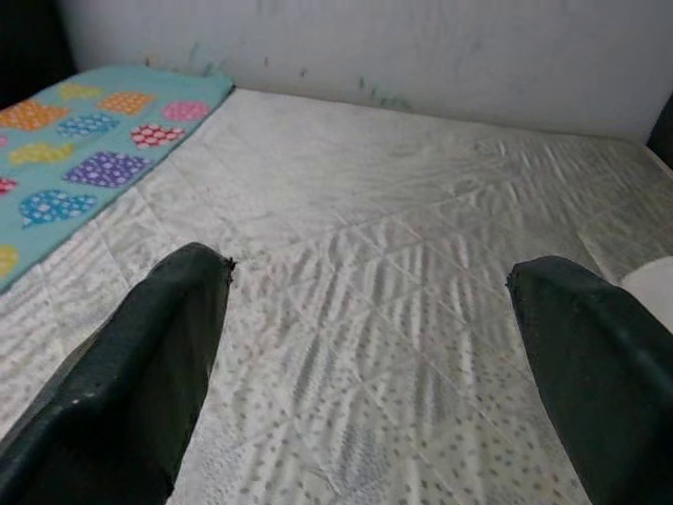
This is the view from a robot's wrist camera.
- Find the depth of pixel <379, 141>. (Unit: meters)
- 1.075 m
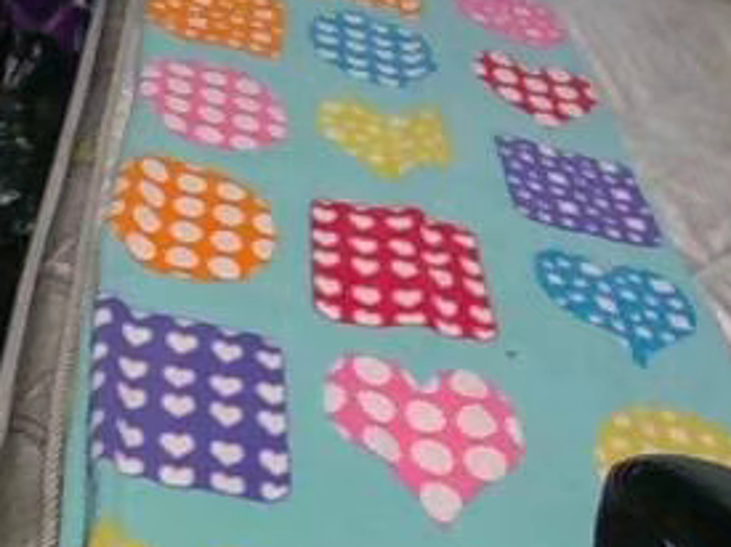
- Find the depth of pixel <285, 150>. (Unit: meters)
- 0.850 m
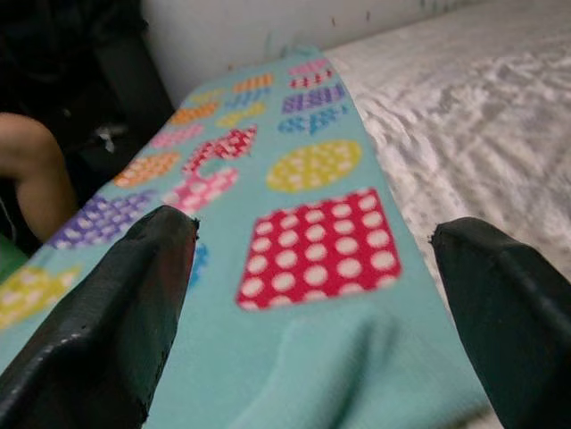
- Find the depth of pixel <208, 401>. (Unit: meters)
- 0.219 m
